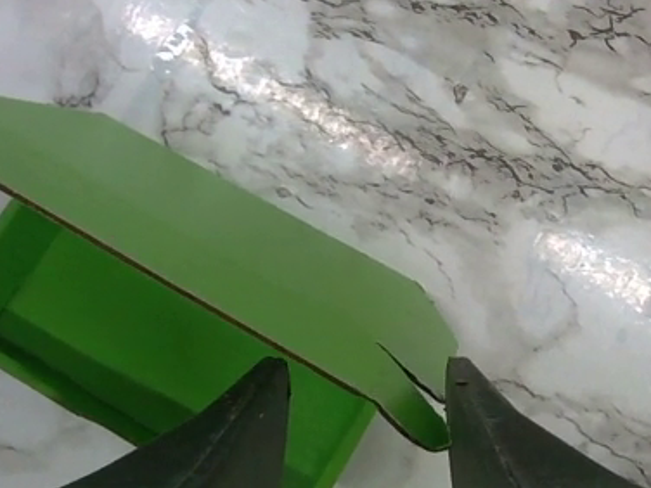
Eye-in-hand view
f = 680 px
The distance from the camera to the spot at pixel (288, 215) is 22.9 cm.
Judging by eye, the spot at pixel (158, 478) is 8.5 cm from the camera.
From where the picture was taken, the spot at pixel (128, 276) is about 23.9 cm away.
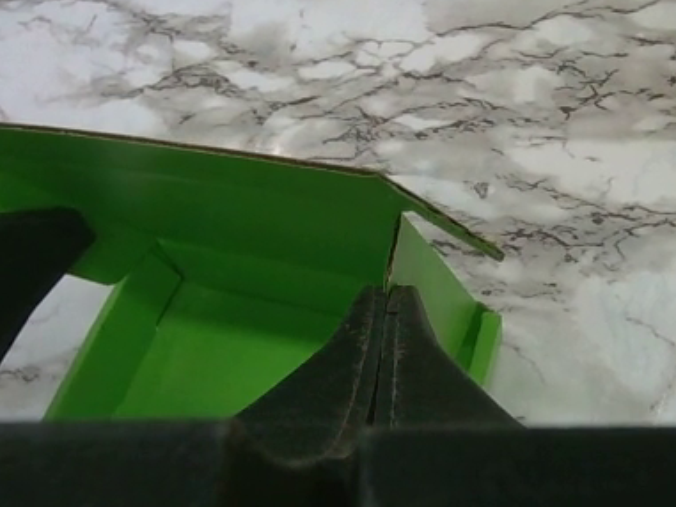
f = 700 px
The distance from the camera to the spot at pixel (655, 261) is 21.6 cm.
Judging by eye, the spot at pixel (385, 380) is 9.7 cm from the camera.
From where the picture was taken, the spot at pixel (236, 316) is about 25.6 cm away.
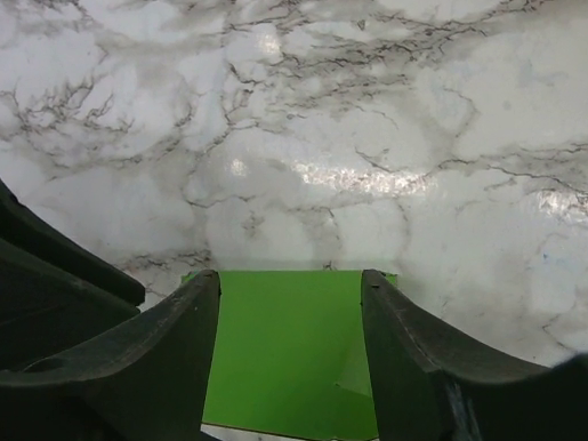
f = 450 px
The distance from the camera to the spot at pixel (111, 190) is 34.4 cm.
Judging by eye, the spot at pixel (119, 425) is 6.9 cm from the camera.
From where the picture was taken, the spot at pixel (586, 11) is about 22.1 cm away.
